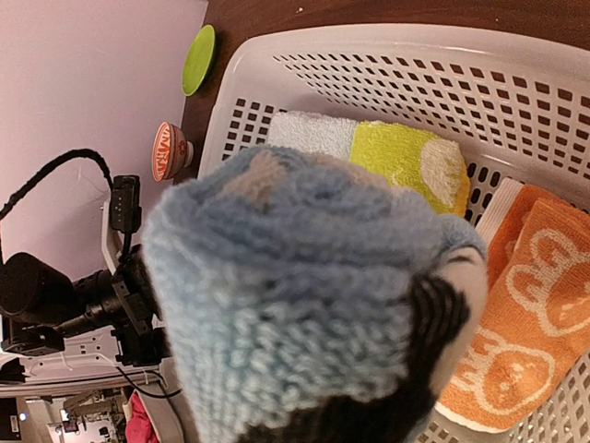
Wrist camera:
Depth reading at the point at (159, 104)? 63.9 centimeters.
Is the point at (136, 146) nearer to the point the photo was taken from than the point at (505, 68)? (Y/N) N.
What distance separates the point at (294, 17) from the camera? 35.0 centimeters.
Tell me the distance from the camera to the point at (441, 29). 11.4 centimeters.
distance from camera to the point at (82, 402)? 102.6 centimeters.
How far does the camera sit from the point at (465, 392)? 12.9 centimeters.
